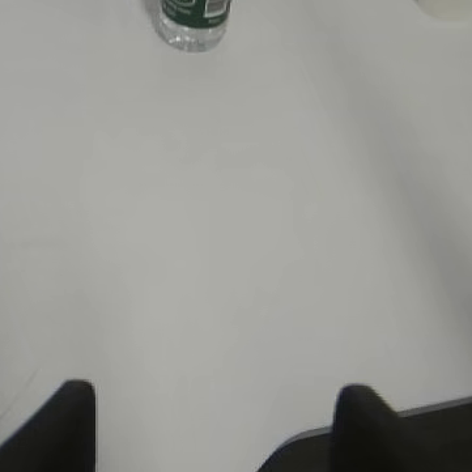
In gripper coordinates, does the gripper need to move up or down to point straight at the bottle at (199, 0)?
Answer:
Move the gripper up.
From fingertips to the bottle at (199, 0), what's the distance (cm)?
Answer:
Around 41.7 centimeters, I'd say.
